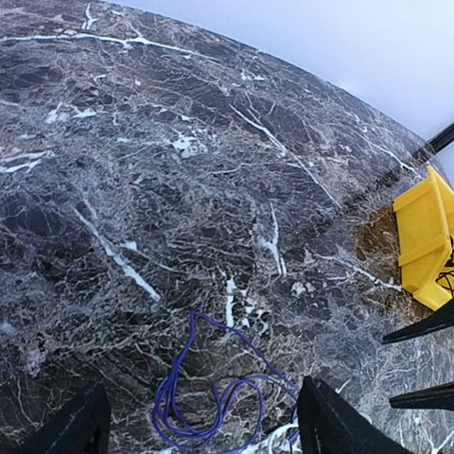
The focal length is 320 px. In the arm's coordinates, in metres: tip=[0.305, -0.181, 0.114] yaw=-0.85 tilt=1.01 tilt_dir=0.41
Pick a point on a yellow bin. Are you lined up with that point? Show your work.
Yellow bin: pixel (447, 248)
Going straight down, the gripper lands at: (129, 396)
Error right in the picture ≈ 0.306 m
Error up in the picture ≈ 0.118 m
Picture right, in the arm's axes = (cos(yaw), sin(yaw)) = (cos(-0.85), sin(-0.85)) = (0.660, -0.751)
Picture up, in the arm's axes = (-sin(yaw), cos(yaw)) = (0.751, 0.660)
Move = error right · picture right + error up · picture up = 0.306 · (0.660, -0.751) + 0.118 · (0.751, 0.660) = (0.291, -0.152) m
Goal = tip + move = (0.305, -0.181) + (0.291, -0.152) = (0.596, -0.333) m
Distance to move = √(0.291² + (-0.152)²) = 0.328 m
Lined up (within 0.02 m)? 0.328 ≥ 0.02, so no
